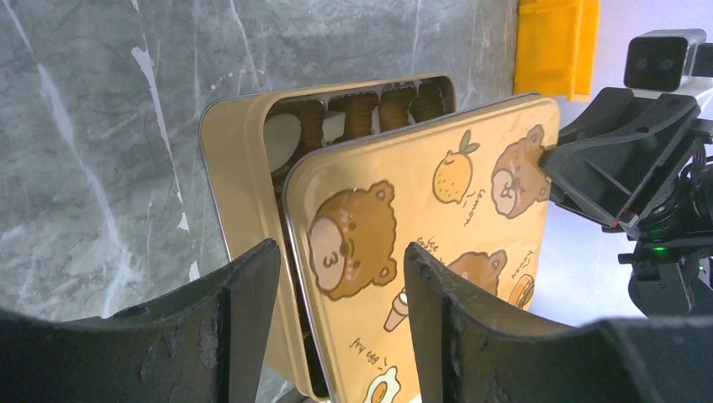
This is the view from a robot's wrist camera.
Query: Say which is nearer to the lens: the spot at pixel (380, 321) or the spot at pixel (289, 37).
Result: The spot at pixel (380, 321).
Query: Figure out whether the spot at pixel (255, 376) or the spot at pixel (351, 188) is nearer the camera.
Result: The spot at pixel (255, 376).
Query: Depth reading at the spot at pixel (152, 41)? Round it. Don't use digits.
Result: Seventeen centimetres.
